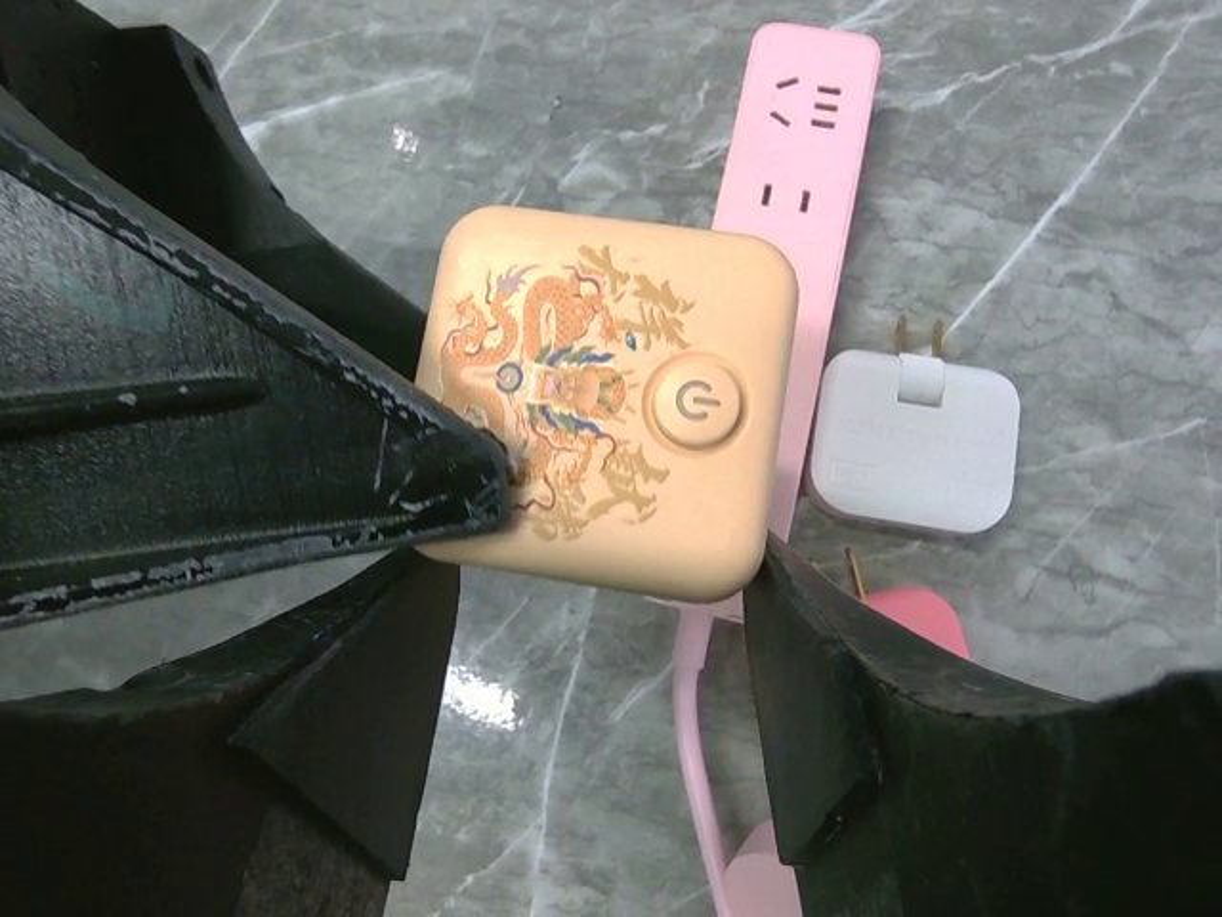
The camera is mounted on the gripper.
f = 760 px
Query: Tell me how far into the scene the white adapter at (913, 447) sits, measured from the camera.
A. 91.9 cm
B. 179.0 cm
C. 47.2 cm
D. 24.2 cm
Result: D.
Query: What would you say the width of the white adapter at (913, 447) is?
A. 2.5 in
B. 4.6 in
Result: A.
